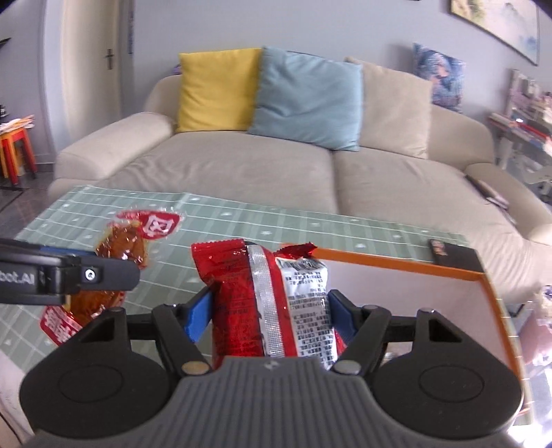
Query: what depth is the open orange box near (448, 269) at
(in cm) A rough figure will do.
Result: About 28 centimeters.
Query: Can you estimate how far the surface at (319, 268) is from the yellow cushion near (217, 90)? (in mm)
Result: About 1096 millimeters.
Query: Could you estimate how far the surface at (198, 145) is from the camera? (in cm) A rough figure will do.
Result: About 87 centimeters.
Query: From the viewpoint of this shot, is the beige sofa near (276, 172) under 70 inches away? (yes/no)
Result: Yes.
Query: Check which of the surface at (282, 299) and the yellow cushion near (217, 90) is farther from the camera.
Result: The yellow cushion near (217, 90).
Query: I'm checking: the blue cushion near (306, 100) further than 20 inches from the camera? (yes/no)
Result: Yes.
